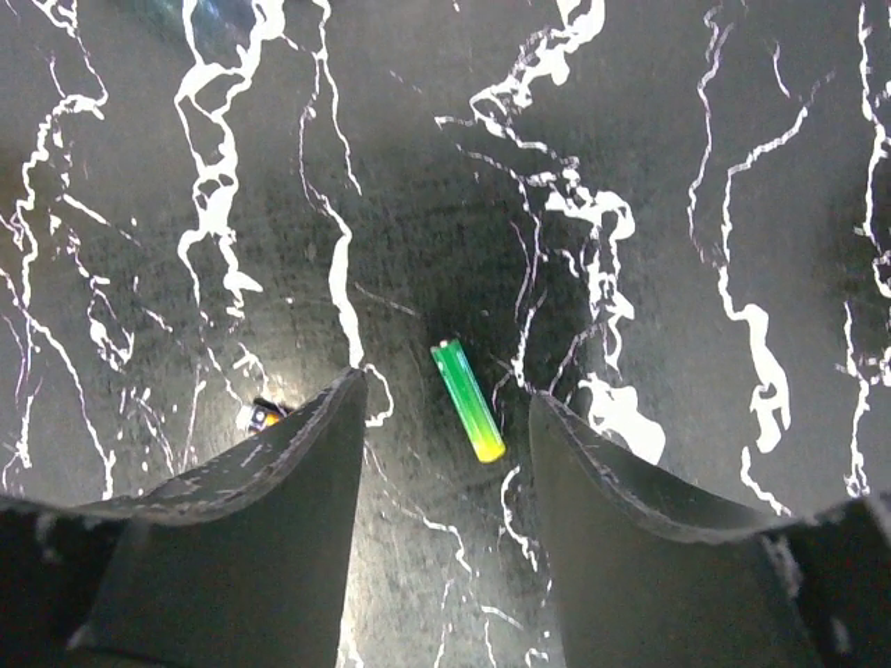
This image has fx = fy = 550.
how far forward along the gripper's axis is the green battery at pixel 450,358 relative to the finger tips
~3.5 cm.
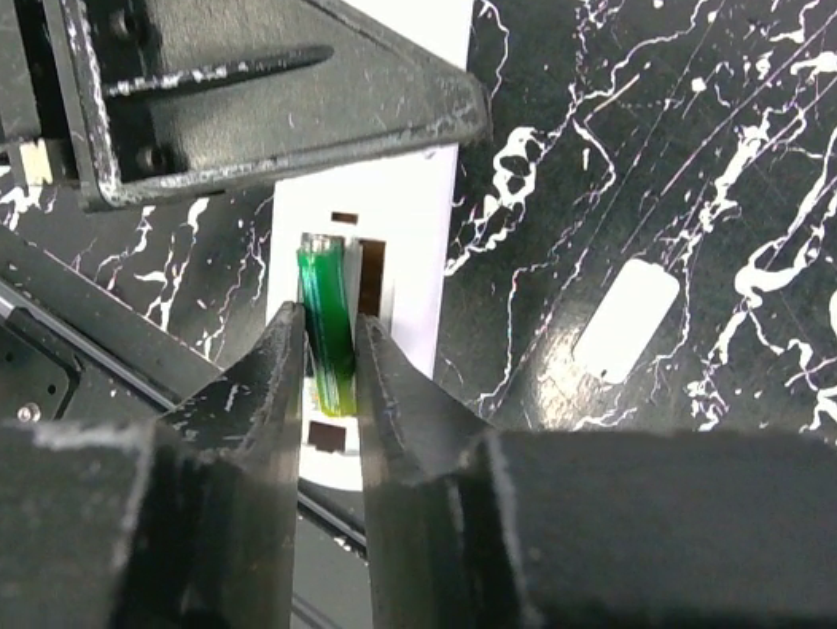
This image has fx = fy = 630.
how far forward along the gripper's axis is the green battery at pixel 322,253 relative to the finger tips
~1.3 cm.
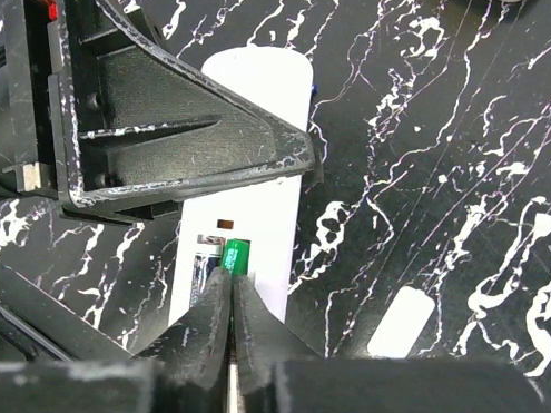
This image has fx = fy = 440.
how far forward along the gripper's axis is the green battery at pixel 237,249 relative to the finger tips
~1.4 cm.
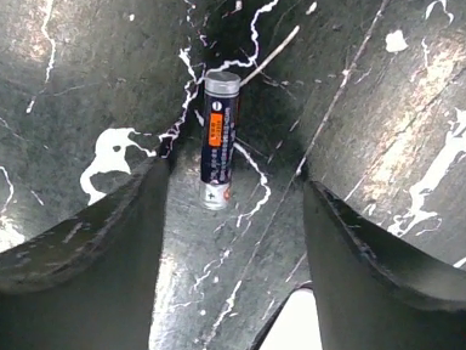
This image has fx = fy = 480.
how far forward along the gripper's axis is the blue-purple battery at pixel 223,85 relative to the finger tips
~1.4 cm.
